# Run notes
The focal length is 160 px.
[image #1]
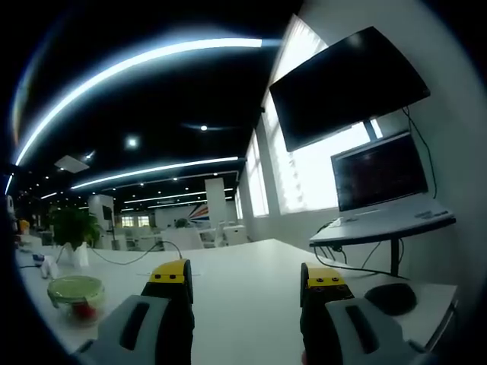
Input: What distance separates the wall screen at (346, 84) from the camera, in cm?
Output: The camera is 41.3 centimeters from the wall screen at (346, 84).
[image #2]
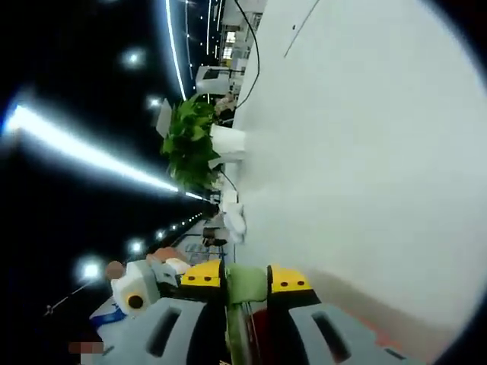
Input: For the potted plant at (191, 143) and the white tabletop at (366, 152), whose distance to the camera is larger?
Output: The potted plant.
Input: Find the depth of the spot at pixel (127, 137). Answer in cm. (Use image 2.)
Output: Close to 239.7 centimeters.
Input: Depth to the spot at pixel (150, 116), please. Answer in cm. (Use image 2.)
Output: It's roughly 297.2 centimeters from the lens.
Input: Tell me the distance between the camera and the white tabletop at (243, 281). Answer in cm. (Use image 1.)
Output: Looks like 43.4 centimeters.
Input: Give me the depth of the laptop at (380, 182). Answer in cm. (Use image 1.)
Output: About 42.1 centimeters.
